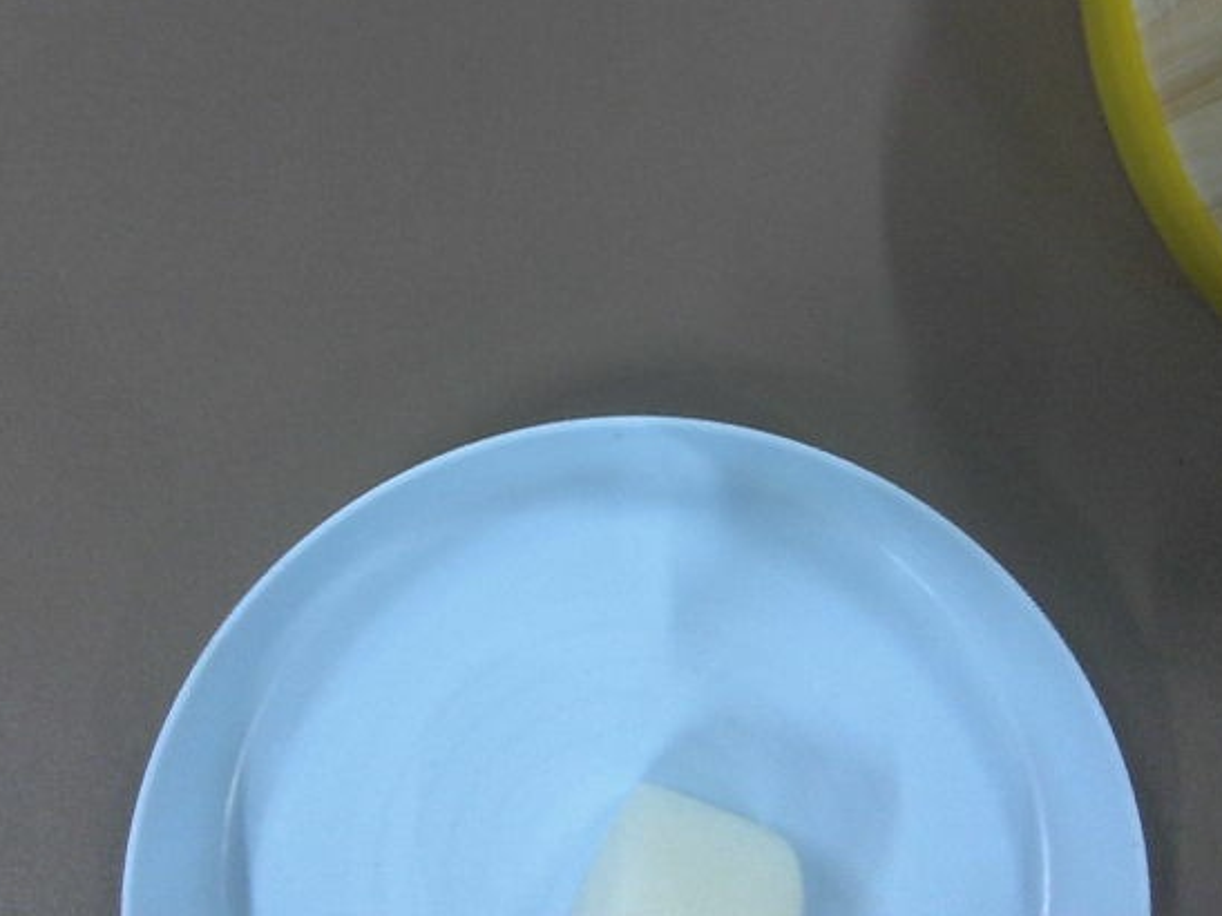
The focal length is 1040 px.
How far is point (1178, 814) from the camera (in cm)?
20.7
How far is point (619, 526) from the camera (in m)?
0.20
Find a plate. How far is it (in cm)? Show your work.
Position in the image: (575, 613)
Edge pixels: (195, 666), (1077, 666)
Span in the image = 1077 - 195 = 882 px
Physical span: about 15.8 cm
Distance = focal length * physical span / span in the image = 1040 * 15.8 / 882 = 18.6 cm
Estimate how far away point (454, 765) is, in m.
0.20
